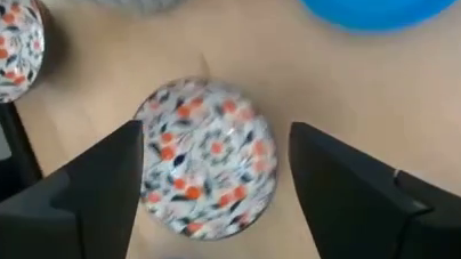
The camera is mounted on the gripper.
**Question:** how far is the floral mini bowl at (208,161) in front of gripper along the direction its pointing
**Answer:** 18.7 cm

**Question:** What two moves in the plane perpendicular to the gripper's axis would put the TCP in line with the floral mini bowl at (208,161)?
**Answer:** 1.0 cm right, then 12.4 cm down

